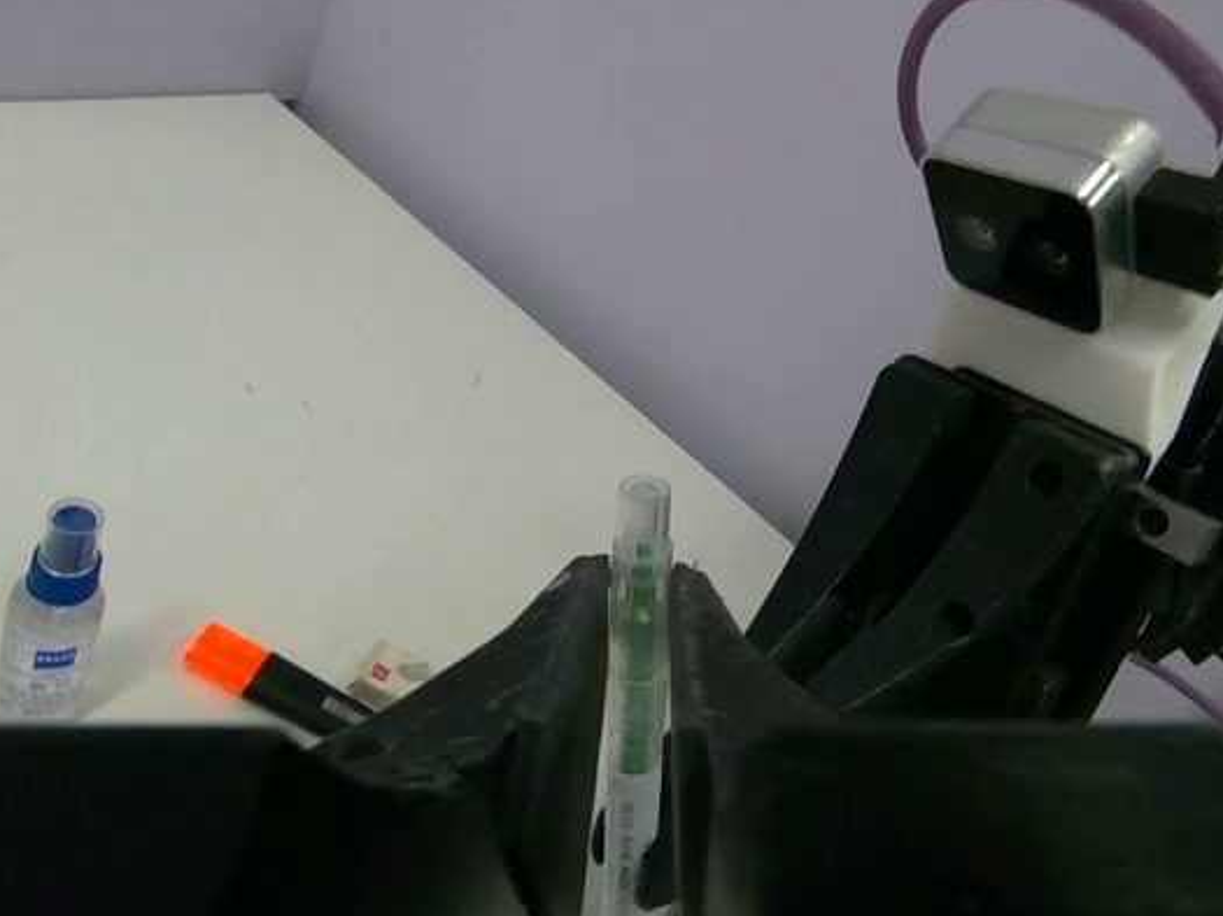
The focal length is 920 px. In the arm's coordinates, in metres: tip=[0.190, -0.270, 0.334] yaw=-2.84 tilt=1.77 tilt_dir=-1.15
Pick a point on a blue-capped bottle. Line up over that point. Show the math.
Blue-capped bottle: at (57, 604)
Spot straight below the gripper: below the image
Offset right in the image ≈ -0.121 m
Offset up in the image ≈ 0.128 m
Image right, in the arm's axes = (cos(yaw), sin(yaw)) = (cos(-2.84), sin(-2.84)) = (-0.955, -0.297)
Image up, in the arm's axes = (-sin(yaw), cos(yaw)) = (0.297, -0.955)
Move = offset right * image right + offset up * image up = -0.121 * (-0.955, -0.297) + 0.128 * (0.297, -0.955) = (0.154, -0.086) m
New position = tip + move = (0.190, -0.270) + (0.154, -0.086) = (0.344, -0.356) m
Length of the move = sqrt(0.154^2 + (-0.086)^2) = 0.176 m
Lined up before moving (within 0.02 m)? 0.176 >= 0.02, so no
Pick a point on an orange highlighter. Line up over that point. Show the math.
Orange highlighter: at (222, 656)
Spot straight below the gripper: below the image
Offset right in the image ≈ -0.064 m
Offset up in the image ≈ 0.186 m
Image right, in the arm's axes = (cos(yaw), sin(yaw)) = (cos(-2.84), sin(-2.84)) = (-0.955, -0.297)
Image up, in the arm's axes = (-sin(yaw), cos(yaw)) = (0.297, -0.955)
Move = offset right * image right + offset up * image up = -0.064 * (-0.955, -0.297) + 0.186 * (0.297, -0.955) = (0.116, -0.159) m
New position = tip + move = (0.190, -0.270) + (0.116, -0.159) = (0.306, -0.429) m
Length of the move = sqrt(0.116^2 + (-0.159)^2) = 0.197 m
Lined up before moving (within 0.02 m)? 0.197 >= 0.02, so no
